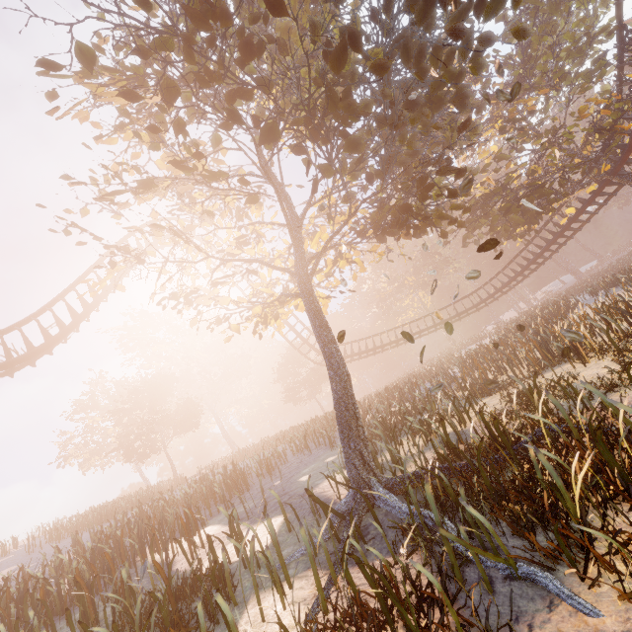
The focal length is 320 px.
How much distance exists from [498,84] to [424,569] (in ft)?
74.4

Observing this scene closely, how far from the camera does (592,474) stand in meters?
3.88

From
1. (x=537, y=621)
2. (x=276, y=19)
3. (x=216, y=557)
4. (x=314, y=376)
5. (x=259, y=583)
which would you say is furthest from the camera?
(x=314, y=376)

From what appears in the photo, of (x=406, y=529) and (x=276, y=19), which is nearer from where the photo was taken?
(x=406, y=529)

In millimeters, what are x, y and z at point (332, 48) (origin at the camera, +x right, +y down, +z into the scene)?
(298, -4887, 5781)

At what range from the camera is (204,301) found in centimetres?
934

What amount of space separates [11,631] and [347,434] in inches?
341

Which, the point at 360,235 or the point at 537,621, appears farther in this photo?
the point at 360,235

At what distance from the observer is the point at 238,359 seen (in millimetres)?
47875

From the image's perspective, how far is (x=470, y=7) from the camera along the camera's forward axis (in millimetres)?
5406

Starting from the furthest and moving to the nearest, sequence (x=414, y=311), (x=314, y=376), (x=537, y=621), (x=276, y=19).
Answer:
(x=414, y=311) → (x=314, y=376) → (x=276, y=19) → (x=537, y=621)

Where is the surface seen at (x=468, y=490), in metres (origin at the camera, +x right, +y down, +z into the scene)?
(2.31, 2.64, 4.79)

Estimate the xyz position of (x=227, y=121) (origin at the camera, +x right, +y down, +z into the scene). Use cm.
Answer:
(-172, -378, 616)

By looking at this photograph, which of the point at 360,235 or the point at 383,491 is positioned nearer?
the point at 383,491

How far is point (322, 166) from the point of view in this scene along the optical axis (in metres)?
6.68

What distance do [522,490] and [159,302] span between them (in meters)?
8.99

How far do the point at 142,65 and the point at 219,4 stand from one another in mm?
4684

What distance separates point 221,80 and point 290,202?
4.00m

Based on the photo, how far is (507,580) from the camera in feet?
10.4

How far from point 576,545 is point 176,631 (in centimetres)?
539

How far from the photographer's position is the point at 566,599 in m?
2.58

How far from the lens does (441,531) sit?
337cm

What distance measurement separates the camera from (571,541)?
128 inches
